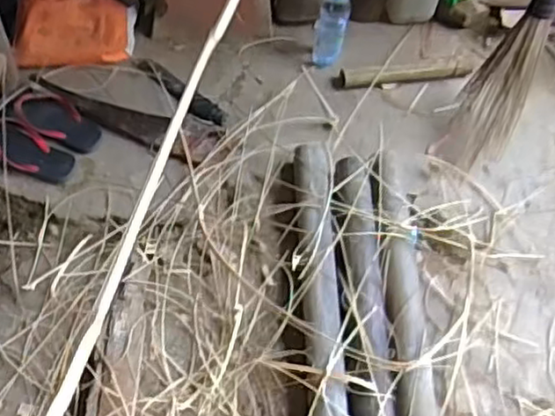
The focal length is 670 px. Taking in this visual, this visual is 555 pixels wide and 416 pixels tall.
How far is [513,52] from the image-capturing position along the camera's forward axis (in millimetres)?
1411

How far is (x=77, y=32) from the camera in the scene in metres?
1.50

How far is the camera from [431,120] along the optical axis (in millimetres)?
1577

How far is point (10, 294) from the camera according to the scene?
132.1 centimetres

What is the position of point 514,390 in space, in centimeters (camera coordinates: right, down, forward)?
(44.8, 35.1, 132.7)

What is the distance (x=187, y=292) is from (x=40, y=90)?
22.36 inches

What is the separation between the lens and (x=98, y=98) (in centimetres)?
150.0

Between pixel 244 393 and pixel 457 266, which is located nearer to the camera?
pixel 244 393

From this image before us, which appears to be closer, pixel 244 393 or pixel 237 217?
pixel 244 393

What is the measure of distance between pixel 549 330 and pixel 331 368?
46.8 centimetres

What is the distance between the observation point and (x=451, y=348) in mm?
1318

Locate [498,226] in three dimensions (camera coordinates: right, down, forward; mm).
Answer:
(451, 41, 1458)

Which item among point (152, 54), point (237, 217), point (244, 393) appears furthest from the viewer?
point (152, 54)

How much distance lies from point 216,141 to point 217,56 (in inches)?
8.88

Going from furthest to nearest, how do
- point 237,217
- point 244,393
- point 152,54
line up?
1. point 152,54
2. point 237,217
3. point 244,393

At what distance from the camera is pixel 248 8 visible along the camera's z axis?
4.950 ft

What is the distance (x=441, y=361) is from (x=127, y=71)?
92.0cm

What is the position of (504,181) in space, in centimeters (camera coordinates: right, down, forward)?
(48.1, -5.4, 152.1)

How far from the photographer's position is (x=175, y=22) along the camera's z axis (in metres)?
1.53

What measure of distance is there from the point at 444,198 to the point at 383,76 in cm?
31.6

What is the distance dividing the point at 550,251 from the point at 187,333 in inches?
30.31

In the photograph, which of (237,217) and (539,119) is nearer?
(237,217)

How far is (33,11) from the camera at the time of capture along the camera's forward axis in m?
1.48
